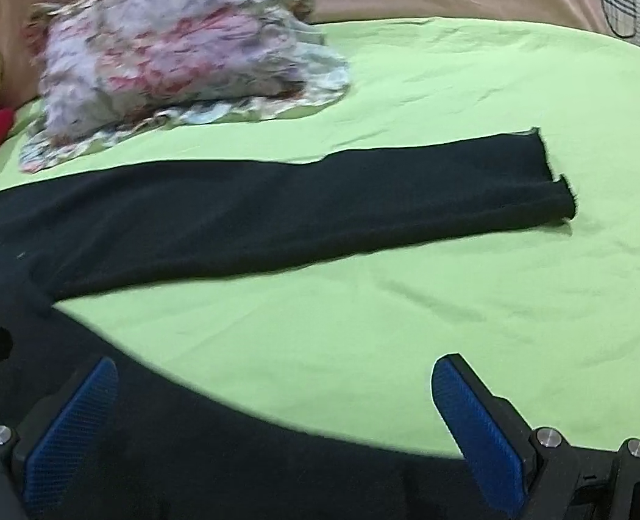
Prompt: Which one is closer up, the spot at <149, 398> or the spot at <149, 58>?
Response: the spot at <149, 398>

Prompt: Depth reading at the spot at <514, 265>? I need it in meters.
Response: about 0.223 meters

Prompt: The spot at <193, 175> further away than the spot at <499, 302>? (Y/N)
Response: Y

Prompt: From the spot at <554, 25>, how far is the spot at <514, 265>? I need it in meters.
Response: about 0.505 meters

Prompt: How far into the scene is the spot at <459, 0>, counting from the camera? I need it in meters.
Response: about 0.432 meters

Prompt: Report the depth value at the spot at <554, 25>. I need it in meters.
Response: about 0.433 meters

